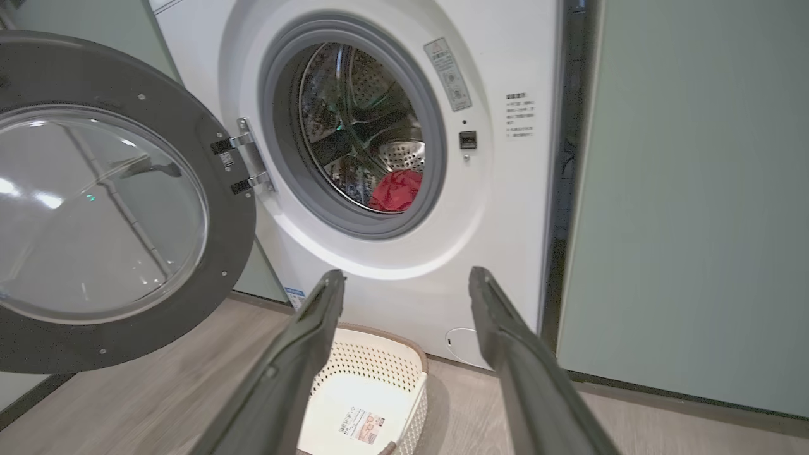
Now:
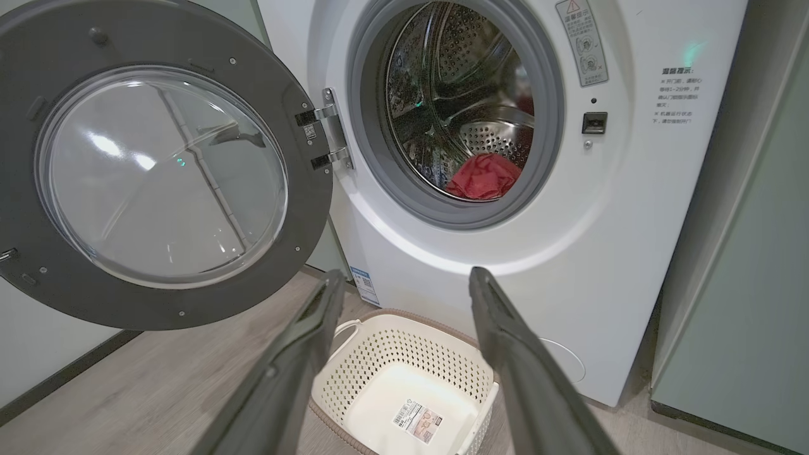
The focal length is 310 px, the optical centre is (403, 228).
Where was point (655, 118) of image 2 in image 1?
[507, 133]
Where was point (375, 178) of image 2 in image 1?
[297, 199]
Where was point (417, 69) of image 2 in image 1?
[333, 97]
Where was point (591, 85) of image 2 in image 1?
[461, 110]
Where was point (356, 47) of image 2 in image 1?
[266, 80]
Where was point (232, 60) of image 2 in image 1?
[141, 96]
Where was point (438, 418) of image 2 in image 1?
[381, 419]
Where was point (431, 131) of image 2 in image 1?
[353, 152]
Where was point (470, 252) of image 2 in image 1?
[391, 258]
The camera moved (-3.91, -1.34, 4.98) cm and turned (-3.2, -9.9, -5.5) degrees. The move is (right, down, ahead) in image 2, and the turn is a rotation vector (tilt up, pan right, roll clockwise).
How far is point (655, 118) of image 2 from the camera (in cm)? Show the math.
In image 1: (507, 133)
Lens distortion: too large to triangulate
Depth by eye: about 27.4 cm
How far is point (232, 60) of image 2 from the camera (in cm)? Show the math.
In image 1: (141, 96)
Lens distortion: too large to triangulate
Depth by eye: about 40.8 cm
